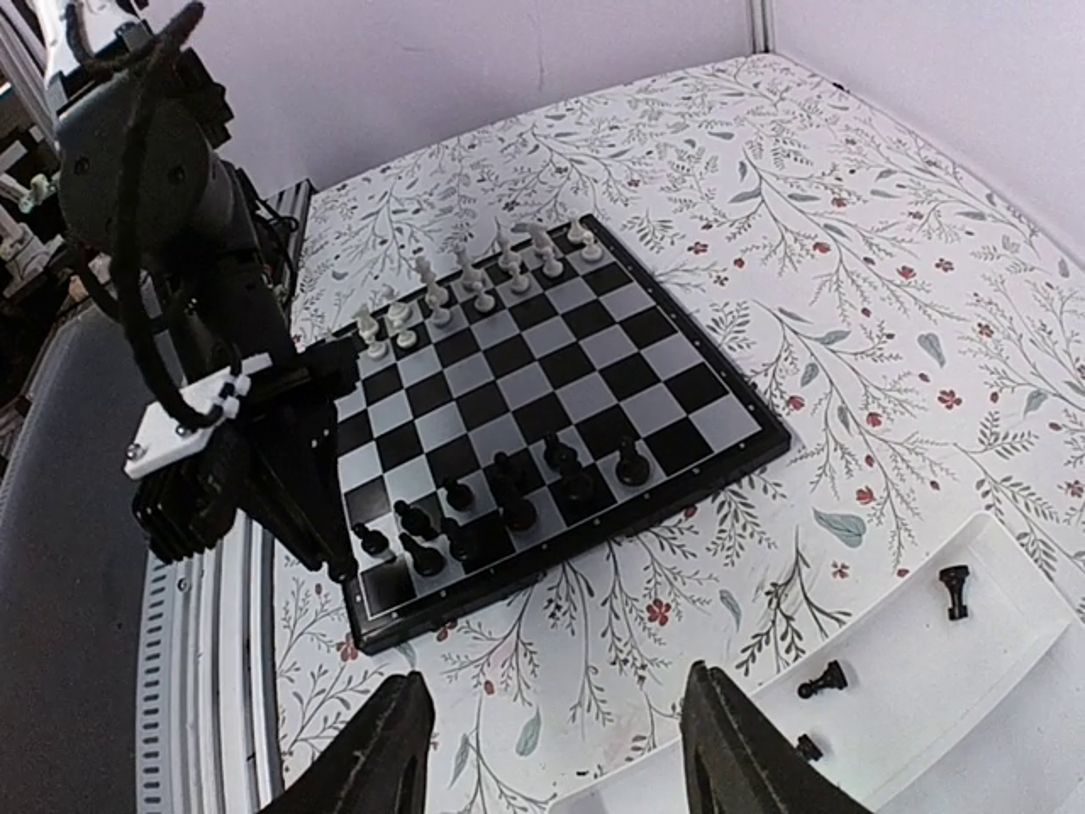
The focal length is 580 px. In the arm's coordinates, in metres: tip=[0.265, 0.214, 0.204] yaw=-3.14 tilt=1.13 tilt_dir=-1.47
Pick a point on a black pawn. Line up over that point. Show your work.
Black pawn: pixel (634, 467)
Where the gripper would land: (639, 758)
Error right in the image ≈ 0.012 m
Error up in the image ≈ 0.155 m
Image right, in the arm's axes = (cos(yaw), sin(yaw)) = (cos(-3.14), sin(-3.14)) = (-1.000, -0.002)
Image up, in the arm's axes = (-sin(yaw), cos(yaw)) = (0.002, -1.000)
Move = error right × image right + error up × image up = 0.012 × (-1.000, -0.002) + 0.155 × (0.002, -1.000) = (-0.012, -0.155) m
Target = tip + move = (0.265, 0.214) + (-0.012, -0.155) = (0.253, 0.059) m
Length of the move = √((-0.012)² + (-0.155)²) = 0.155 m
Lined up already (within 0.02 m)? 0.155 ≥ 0.02, so no
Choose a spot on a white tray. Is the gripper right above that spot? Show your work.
White tray: pixel (921, 733)
Where the gripper would land: (639, 758)
Error right in the image ≈ 0.142 m
Error up in the image ≈ -0.014 m (measured parallel to the ground, though from here the point appears above the landing spot)
Image right, in the arm's axes = (cos(yaw), sin(yaw)) = (cos(-3.14), sin(-3.14)) = (-1.000, -0.002)
Image up, in the arm's axes = (-sin(yaw), cos(yaw)) = (0.002, -1.000)
Move = error right × image right + error up × image up = 0.142 × (-1.000, -0.002) + (-0.014) × (0.002, -1.000) = (-0.142, 0.014) m
Target = tip + move = (0.265, 0.214) + (-0.142, 0.014) = (0.123, 0.228) m
Length of the move = √((-0.142)² + 0.014²) = 0.143 m
Lined up (within 0.02 m)? 0.143 ≥ 0.02, so no
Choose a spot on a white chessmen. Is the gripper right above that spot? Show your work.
White chessmen: pixel (578, 236)
Where the gripper would land: (639, 758)
Error right in the image ≈ -0.007 m
Error up in the image ≈ 0.382 m
Image right, in the arm's axes = (cos(yaw), sin(yaw)) = (cos(-3.14), sin(-3.14)) = (-1.000, -0.002)
Image up, in the arm's axes = (-sin(yaw), cos(yaw)) = (0.002, -1.000)
Move = error right × image right + error up × image up = -0.007 × (-1.000, -0.002) + 0.382 × (0.002, -1.000) = (0.008, -0.382) m
Target = tip + move = (0.265, 0.214) + (0.008, -0.382) = (0.273, -0.168) m
Length of the move = √(0.008² + (-0.382)²) = 0.382 m
Lined up (within 0.02 m)? 0.382 ≥ 0.02, so no
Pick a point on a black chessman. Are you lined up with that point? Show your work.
Black chessman: pixel (416, 521)
Where the gripper would land: (639, 758)
Error right in the image ≈ -0.119 m
Error up in the image ≈ 0.138 m
Image right, in the arm's axes = (cos(yaw), sin(yaw)) = (cos(-3.14), sin(-3.14)) = (-1.000, -0.002)
Image up, in the arm's axes = (-sin(yaw), cos(yaw)) = (0.002, -1.000)
Move = error right × image right + error up × image up = -0.119 × (-1.000, -0.002) + 0.138 × (0.002, -1.000) = (0.119, -0.138) m
Target = tip + move = (0.265, 0.214) + (0.119, -0.138) = (0.384, 0.076) m
Length of the move = √(0.119² + (-0.138)²) = 0.182 m
Lined up (within 0.02 m)? 0.182 ≥ 0.02, so no
